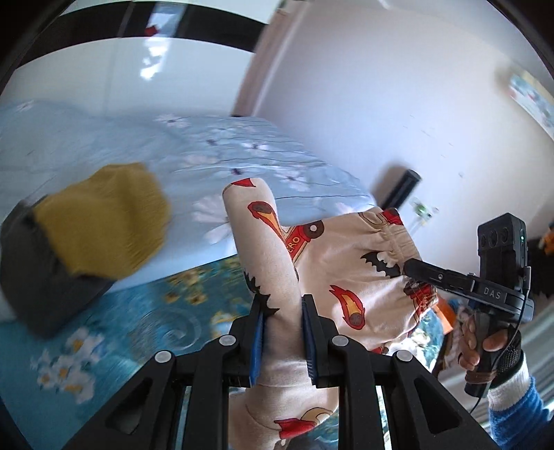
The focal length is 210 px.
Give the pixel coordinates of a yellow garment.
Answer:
(107, 221)

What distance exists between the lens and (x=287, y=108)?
2.188 m

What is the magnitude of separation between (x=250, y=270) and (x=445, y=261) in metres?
1.988

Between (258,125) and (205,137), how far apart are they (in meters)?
0.514

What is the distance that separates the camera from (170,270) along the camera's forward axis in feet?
1.318

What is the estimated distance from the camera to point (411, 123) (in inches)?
51.05

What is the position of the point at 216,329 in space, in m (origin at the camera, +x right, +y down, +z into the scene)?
(-0.121, 0.167, 0.372)

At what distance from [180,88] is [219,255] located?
4.507 ft

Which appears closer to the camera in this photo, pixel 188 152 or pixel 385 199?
pixel 188 152

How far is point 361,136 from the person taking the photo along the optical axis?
5.581ft

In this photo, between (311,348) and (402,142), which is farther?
(402,142)

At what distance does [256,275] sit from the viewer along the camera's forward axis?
10.8 centimetres

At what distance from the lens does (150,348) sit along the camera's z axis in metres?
0.293

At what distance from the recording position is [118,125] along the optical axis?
713 mm

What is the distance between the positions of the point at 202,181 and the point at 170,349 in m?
0.469

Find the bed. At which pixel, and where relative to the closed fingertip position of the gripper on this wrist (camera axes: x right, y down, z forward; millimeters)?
(242, 152), offset (-164, -427, 729)

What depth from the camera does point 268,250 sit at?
0.375 ft

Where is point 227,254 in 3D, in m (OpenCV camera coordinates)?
(-0.123, 0.028, 0.488)

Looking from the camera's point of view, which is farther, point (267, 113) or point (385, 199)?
point (267, 113)
